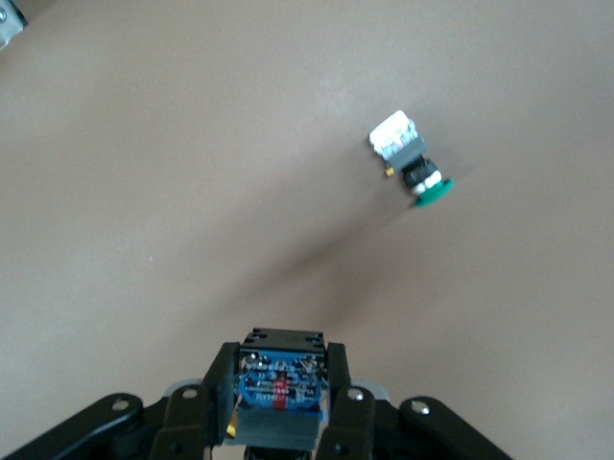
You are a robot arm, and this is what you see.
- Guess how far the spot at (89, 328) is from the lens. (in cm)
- 39.7cm
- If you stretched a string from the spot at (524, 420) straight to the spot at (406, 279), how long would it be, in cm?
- 19.9cm
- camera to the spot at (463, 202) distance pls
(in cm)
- 33.9cm
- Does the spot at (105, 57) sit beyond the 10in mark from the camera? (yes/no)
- yes
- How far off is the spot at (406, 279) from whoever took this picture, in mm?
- 359mm
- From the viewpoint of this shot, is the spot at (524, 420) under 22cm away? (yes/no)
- no
